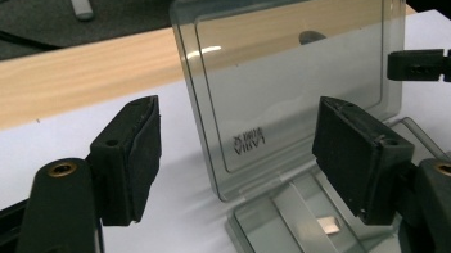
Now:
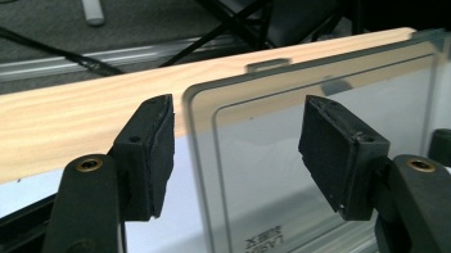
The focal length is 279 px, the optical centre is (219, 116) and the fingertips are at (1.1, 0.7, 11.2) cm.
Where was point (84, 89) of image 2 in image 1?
[84, 51]
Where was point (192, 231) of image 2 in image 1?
[192, 151]
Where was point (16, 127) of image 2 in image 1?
[28, 85]
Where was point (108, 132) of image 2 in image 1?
[112, 85]
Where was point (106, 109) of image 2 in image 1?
[107, 67]
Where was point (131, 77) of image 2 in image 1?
[127, 40]
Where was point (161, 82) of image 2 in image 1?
[154, 43]
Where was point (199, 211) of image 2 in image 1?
[199, 138]
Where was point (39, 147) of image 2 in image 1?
[50, 99]
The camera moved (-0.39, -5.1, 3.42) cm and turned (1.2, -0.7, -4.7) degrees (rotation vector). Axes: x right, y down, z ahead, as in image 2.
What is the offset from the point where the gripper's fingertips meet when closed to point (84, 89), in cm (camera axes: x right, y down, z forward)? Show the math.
In image 1: (84, 51)
Lens distortion: small
Corrected for the turn = (84, 51) rotated by (-1.2, 0.7, 4.7) degrees = (94, 47)
Parallax in y = 47 - 89 = -42 px
Pixels from centre = 47 - 116 = -69 px
Depth = (focal length * move down - pixels from centre * move ahead) / parallax = (279 * (-5.1) - (-69) * 3.42) / (-42) = (-1422.9 - (-235.98)) / (-42) = -1186.92 / (-42) = 28.3 cm
Right of the camera = (x - centre x) * depth / focal length = (84 - 219) * 28.3 / 279 = -13.7 cm
Down from the camera = (y - centre y) * depth / focal length = (89 - 116) * 28.3 / 279 = -2.7 cm
Offset = (right, down, depth) - fingertips = (-13.7, -2.7, 28.3) - (1.1, 0.7, 11.2) = (-14.8, -3.4, 17.1) cm
Between the fingers? no
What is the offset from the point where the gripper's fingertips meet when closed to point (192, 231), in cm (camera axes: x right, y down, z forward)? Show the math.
In image 1: (192, 151)
Lens distortion: small
Corrected for the turn = (192, 151) rotated by (-1.2, 0.7, 4.7) degrees = (192, 155)
Parallax in y = 155 - 231 = -76 px
Pixels from centre = 155 - 116 = 39 px
Depth = (focal length * move down - pixels from centre * move ahead) / parallax = (279 * (-5.1) - 39 * 3.42) / (-76) = (-1422.9 - 133.38) / (-76) = -1556.28 / (-76) = 20.5 cm
Right of the camera = (x - centre x) * depth / focal length = (192 - 219) * 20.5 / 279 = -2.0 cm
Down from the camera = (y - centre y) * depth / focal length = (231 - 116) * 20.5 / 279 = 8.4 cm
Offset = (right, down, depth) - fingertips = (-2.0, 8.4, 20.5) - (1.1, 0.7, 11.2) = (-3.1, 7.7, 9.3) cm
Between the fingers? no
